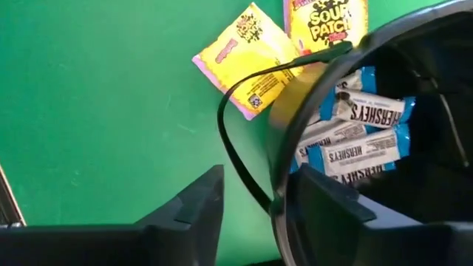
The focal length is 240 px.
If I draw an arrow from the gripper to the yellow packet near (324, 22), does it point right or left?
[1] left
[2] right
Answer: 2
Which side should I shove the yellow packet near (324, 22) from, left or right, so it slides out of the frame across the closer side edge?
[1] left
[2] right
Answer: 1
